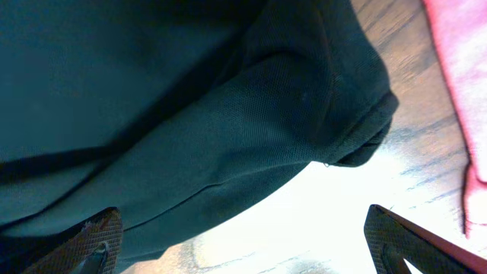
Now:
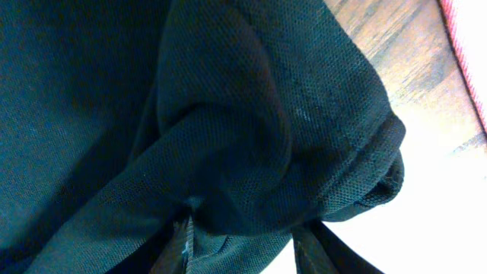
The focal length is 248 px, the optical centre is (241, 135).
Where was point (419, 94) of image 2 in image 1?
[410, 76]
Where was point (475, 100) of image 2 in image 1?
[449, 86]
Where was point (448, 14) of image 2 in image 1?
[432, 21]
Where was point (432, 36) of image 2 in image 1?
[421, 36]
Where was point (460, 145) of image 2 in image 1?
[438, 121]
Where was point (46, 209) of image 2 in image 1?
[139, 119]
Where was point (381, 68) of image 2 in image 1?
[385, 52]
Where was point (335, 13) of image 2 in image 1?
[359, 11]
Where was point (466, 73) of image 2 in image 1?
[443, 65]
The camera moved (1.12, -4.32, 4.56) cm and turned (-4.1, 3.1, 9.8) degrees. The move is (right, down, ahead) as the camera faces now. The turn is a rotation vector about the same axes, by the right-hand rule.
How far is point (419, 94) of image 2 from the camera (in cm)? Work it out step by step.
Match in image 1: (410, 76)
Lens distortion: small
With the camera's turn undone = (410, 76) rotated by (4.1, -3.1, -9.8) degrees = (381, 33)
Disparity in y = 33 - 94 = -61 px
Pixels from centre = 33 - 135 = -102 px
Depth = (focal length × move down - pixels from centre × move ahead) / disparity = (248 × (-4.32) - (-102) × 4.56) / (-61) = (-1071.36 - (-465.12)) / (-61) = -606.24 / (-61) = 9.9 cm
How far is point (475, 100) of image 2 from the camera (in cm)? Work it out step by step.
Match in image 1: (449, 86)
Lens distortion: small
With the camera's turn undone = (449, 86) rotated by (4.1, -3.1, -9.8) degrees = (419, 37)
Disparity in y = 37 - 100 = -63 px
Pixels from centre = 37 - 135 = -98 px
Depth = (focal length × move down - pixels from centre × move ahead) / disparity = (248 × (-4.32) - (-98) × 4.56) / (-63) = (-1071.36 - (-446.88)) / (-63) = -624.48 / (-63) = 9.9 cm
